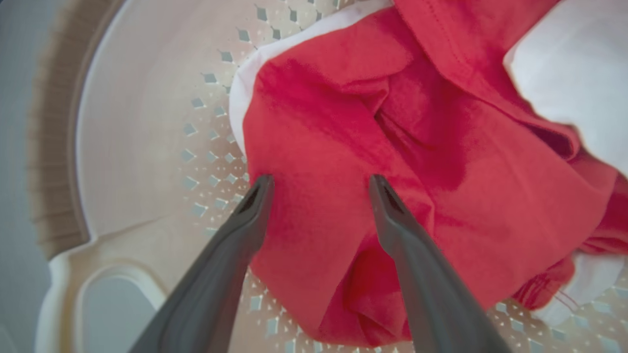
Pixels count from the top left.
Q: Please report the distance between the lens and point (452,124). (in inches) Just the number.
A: 4
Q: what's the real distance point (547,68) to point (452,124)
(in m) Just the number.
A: 0.05
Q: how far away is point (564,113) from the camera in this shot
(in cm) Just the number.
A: 10
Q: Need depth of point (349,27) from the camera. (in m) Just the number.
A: 0.11
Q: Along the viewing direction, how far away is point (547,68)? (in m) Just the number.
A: 0.10
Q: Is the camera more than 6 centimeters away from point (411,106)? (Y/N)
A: Y.
